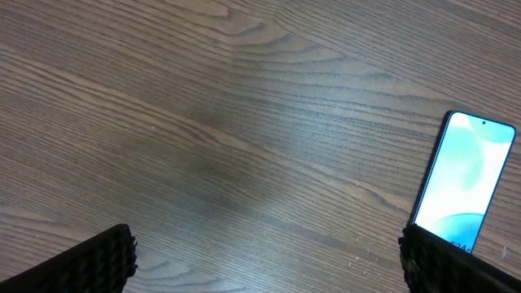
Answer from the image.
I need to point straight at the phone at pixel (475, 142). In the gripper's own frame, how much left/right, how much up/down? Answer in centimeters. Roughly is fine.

23 centimeters right / 5 centimeters down

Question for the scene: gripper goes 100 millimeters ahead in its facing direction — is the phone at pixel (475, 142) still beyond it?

yep

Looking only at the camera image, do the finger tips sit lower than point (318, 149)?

yep

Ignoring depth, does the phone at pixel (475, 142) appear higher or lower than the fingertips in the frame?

higher

